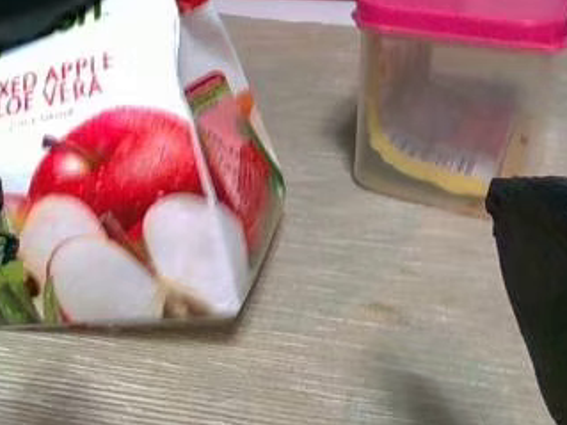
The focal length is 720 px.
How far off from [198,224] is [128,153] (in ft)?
0.073

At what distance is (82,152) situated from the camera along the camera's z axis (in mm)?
159

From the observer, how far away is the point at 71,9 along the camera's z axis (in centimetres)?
16.1

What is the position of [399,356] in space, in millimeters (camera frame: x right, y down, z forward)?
(26, 33, 176)

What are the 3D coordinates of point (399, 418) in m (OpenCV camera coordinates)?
(0.024, 0.043, 0.162)

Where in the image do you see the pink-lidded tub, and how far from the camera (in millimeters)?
(466, 80), 223 millimeters

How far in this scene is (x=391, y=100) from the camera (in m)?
0.234

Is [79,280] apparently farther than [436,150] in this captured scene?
No

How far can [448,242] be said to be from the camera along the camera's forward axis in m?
0.218

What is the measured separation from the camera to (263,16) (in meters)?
0.422

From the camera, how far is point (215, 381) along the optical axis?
0.167m

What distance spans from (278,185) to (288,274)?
0.087 feet

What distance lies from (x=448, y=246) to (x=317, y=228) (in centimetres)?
3.8

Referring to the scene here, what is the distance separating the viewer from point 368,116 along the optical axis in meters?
0.239

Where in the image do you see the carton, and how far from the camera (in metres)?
(132, 153), 0.159 metres

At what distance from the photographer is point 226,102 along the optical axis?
0.181 meters

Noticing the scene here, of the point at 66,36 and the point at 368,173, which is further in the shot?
the point at 368,173

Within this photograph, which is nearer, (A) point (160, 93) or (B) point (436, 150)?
(A) point (160, 93)

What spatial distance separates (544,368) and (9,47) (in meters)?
0.132
